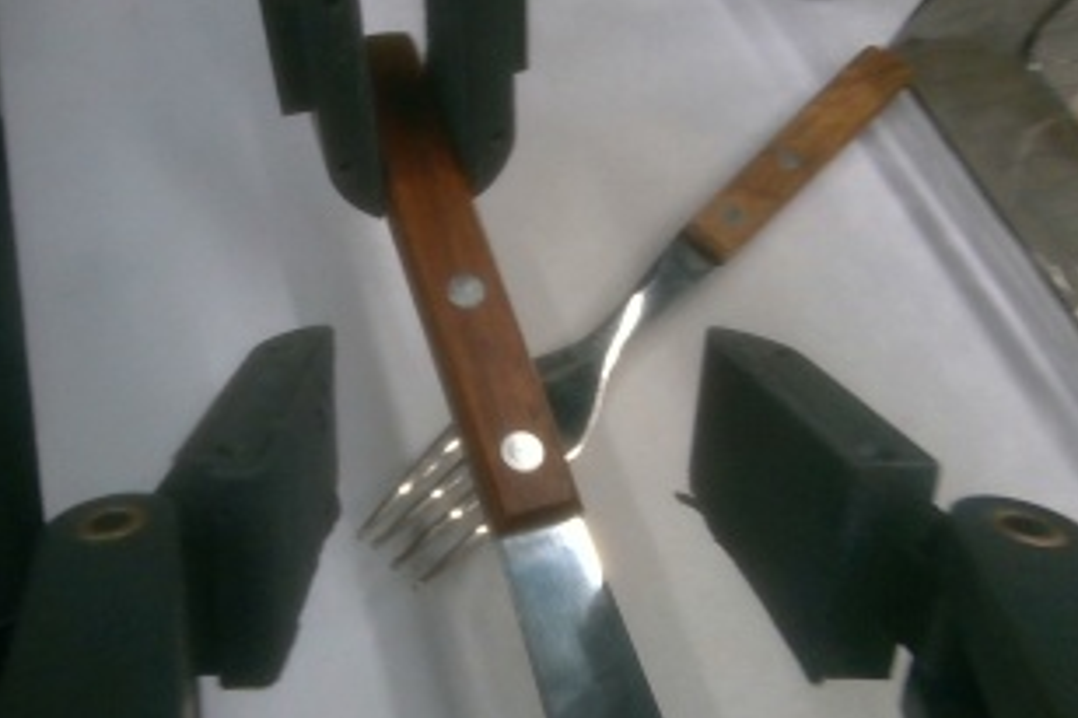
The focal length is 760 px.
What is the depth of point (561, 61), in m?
0.22
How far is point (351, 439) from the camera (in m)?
0.16
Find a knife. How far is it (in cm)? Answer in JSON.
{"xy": [600, 705], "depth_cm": 9.0}
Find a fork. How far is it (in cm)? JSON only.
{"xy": [428, 513], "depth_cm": 15.6}
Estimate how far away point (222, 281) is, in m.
0.18
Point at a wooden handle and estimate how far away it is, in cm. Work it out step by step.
Pixel: (488, 373)
Edges: (413, 295), (496, 267)
Size in the image = √((496 - 413)² + (295 - 267)²) = 88 px
Physical size ≈ 1.4 cm
Depth = focal length × physical size / size in the image = 760 × 1.4 / 88 = 12.1 cm
